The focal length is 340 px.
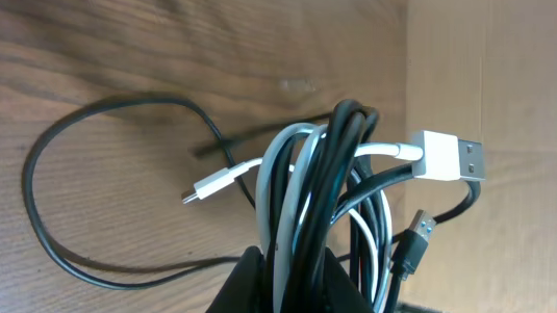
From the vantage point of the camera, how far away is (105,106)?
238mm

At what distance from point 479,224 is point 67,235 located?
818mm

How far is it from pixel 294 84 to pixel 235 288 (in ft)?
1.243

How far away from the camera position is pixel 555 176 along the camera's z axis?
67.6 centimetres

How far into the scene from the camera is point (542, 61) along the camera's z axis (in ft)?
2.198

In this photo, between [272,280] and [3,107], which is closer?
[272,280]

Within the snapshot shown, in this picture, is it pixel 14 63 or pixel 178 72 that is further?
pixel 178 72

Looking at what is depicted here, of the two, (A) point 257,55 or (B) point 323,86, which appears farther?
(B) point 323,86

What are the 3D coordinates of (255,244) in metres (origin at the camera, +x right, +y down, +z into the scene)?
(-0.025, 0.099, 0.383)

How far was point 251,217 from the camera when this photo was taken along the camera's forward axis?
1.223ft

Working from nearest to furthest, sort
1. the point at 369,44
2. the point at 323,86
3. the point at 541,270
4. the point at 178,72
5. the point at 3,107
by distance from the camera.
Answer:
the point at 3,107, the point at 178,72, the point at 323,86, the point at 369,44, the point at 541,270

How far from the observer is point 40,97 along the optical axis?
0.676 ft

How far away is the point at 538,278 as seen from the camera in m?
0.712

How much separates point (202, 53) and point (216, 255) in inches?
7.54

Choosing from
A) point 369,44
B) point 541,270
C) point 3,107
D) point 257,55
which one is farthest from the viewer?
point 541,270

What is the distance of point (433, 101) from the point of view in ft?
2.620

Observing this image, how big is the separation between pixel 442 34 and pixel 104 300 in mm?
834

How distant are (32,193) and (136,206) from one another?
2.76 inches

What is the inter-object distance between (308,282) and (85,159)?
8.18 inches

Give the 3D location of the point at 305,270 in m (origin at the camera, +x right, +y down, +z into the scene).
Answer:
(0.006, 0.025, 0.075)

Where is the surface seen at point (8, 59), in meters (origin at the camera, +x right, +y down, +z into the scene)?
(-0.152, -0.055, 0.193)

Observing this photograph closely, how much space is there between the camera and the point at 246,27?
34.9cm

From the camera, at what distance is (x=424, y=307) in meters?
0.857
